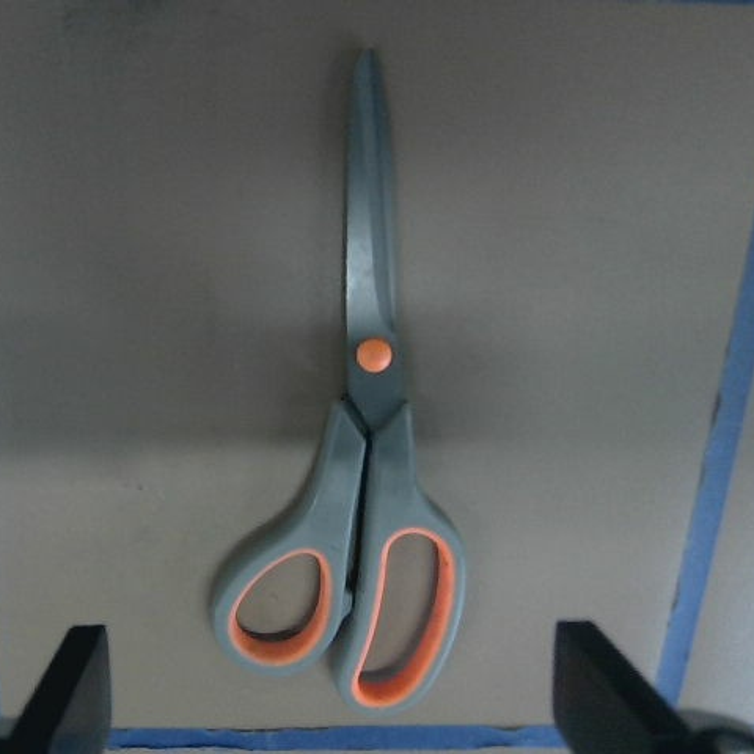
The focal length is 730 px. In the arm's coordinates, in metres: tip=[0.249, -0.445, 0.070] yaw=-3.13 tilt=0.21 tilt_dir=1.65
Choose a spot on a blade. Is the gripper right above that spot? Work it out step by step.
Blade: pixel (379, 393)
Going straight down, the gripper lands at: (307, 503)
Gap right in the image ≈ 0.021 m
Gap up in the image ≈ 0.035 m
Image right, in the arm's axes = (cos(yaw), sin(yaw)) = (cos(-3.13), sin(-3.13)) = (-1.000, -0.012)
Image up, in the arm's axes = (-sin(yaw), cos(yaw)) = (0.012, -1.000)
Move = gap right * image right + gap up * image up = 0.021 * (-1.000, -0.012) + 0.035 * (0.012, -1.000) = (-0.021, -0.035) m
Goal = tip + move = (0.249, -0.445) + (-0.021, -0.035) = (0.228, -0.480) m
Distance to move = sqrt((-0.021)^2 + (-0.035)^2) = 0.041 m
Lined up (within 0.02 m)? 0.041 >= 0.02, so no
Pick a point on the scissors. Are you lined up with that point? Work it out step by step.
Scissors: pixel (365, 503)
Going straight down, the gripper lands at: (307, 503)
Gap right in the image ≈ 0.018 m
Gap up in the image ≈ -0.002 m
Image right, in the arm's axes = (cos(yaw), sin(yaw)) = (cos(-3.13), sin(-3.13)) = (-1.000, -0.012)
Image up, in the arm's axes = (-sin(yaw), cos(yaw)) = (0.012, -1.000)
Move = gap right * image right + gap up * image up = 0.018 * (-1.000, -0.012) + (-0.002) * (0.012, -1.000) = (-0.018, 0.002) m
Goal = tip + move = (0.249, -0.445) + (-0.018, 0.002) = (0.231, -0.443) m
Distance to move = sqrt((-0.018)^2 + 0.002^2) = 0.018 m
Lined up (within 0.02 m)? 0.018 < 0.02, so yes
